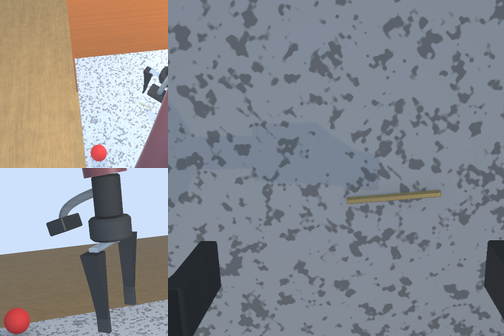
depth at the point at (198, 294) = 13.7 cm
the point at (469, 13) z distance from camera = 22.3 cm
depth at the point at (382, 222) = 25.9 cm
